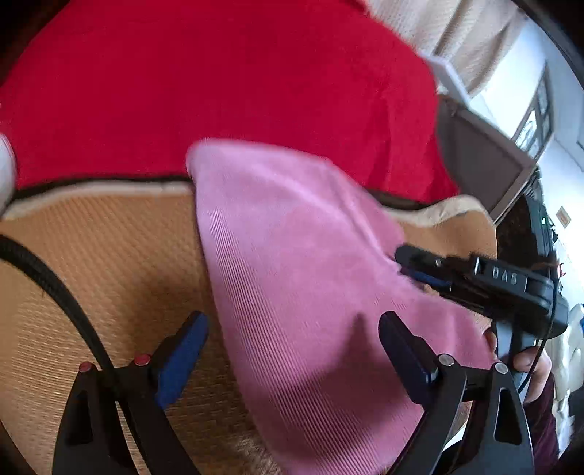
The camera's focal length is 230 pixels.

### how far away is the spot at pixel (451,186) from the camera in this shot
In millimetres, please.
about 610 millimeters

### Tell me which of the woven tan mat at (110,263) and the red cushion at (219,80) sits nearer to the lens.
the woven tan mat

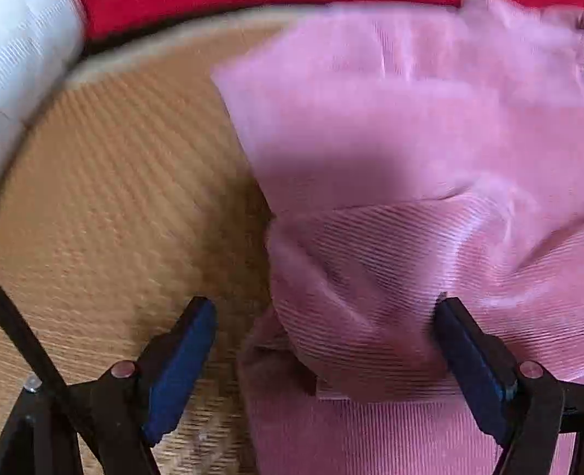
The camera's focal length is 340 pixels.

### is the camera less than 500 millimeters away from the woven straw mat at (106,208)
yes

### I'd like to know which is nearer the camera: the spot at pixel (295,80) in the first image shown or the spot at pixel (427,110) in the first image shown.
the spot at pixel (295,80) in the first image shown

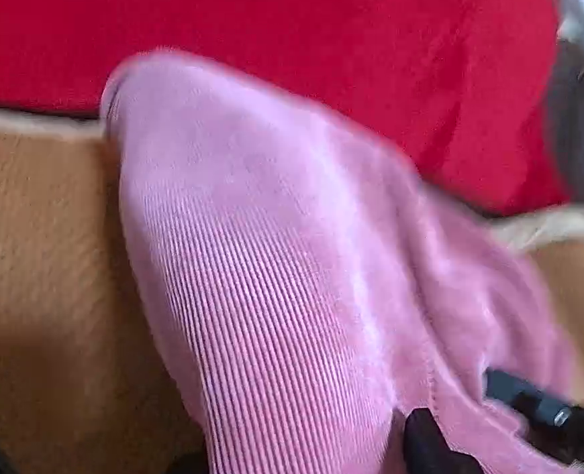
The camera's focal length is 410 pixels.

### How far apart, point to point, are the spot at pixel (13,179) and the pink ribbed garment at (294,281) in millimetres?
about 204 millimeters

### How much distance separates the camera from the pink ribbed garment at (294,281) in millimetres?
about 121 millimeters

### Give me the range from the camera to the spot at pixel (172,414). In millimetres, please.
about 166 millimeters

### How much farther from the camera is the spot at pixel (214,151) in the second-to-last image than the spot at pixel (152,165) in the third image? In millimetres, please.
74 millimeters

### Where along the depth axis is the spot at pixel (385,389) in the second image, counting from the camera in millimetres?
about 112 millimeters

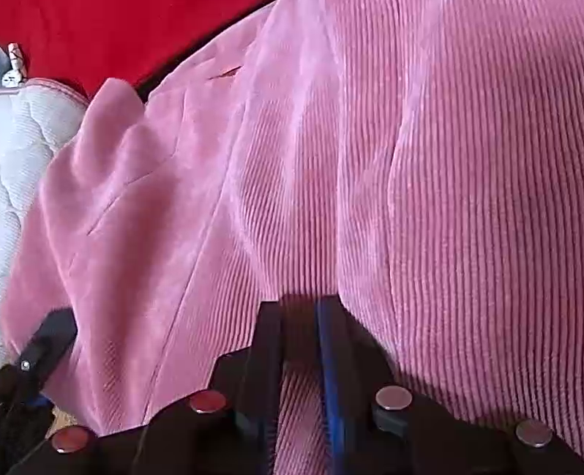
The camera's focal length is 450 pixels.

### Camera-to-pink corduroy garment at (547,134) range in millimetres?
about 91 millimeters

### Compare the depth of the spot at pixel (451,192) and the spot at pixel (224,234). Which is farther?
the spot at pixel (224,234)

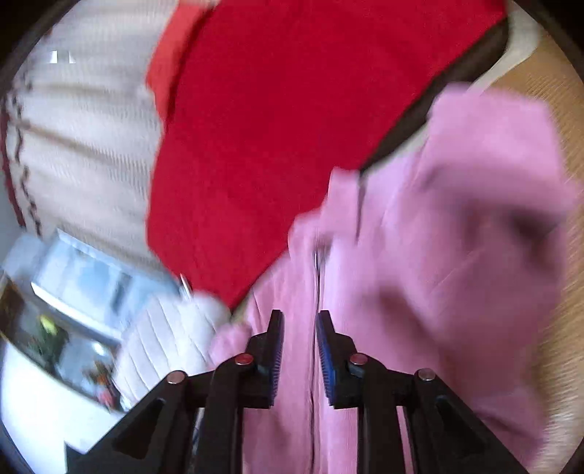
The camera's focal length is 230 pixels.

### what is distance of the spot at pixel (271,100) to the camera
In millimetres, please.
about 346 millimeters

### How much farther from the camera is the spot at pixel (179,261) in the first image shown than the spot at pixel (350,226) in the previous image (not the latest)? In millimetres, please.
69 millimeters

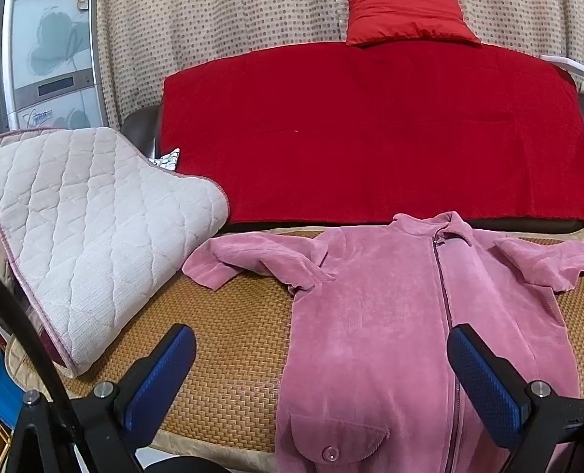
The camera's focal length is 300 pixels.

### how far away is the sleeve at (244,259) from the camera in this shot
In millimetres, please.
about 535 millimeters

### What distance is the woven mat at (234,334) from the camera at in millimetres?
about 438 millimeters

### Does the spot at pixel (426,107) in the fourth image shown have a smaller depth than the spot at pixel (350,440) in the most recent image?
yes

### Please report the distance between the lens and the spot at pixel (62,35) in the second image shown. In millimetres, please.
about 231 millimeters

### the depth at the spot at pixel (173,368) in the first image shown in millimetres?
about 69 millimeters

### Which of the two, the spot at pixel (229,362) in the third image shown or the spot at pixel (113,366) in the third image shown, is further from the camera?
the spot at pixel (113,366) in the third image shown

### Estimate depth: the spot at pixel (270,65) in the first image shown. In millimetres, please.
about 332 millimeters

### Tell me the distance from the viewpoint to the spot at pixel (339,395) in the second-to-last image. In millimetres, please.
about 63 millimeters

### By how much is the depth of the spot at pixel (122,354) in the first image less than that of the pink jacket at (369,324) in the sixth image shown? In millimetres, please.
287 millimeters

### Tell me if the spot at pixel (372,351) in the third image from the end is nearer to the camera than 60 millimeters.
no

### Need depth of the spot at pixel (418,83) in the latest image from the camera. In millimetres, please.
about 702 millimeters

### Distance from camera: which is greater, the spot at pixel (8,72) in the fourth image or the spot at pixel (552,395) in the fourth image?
the spot at pixel (8,72) in the fourth image

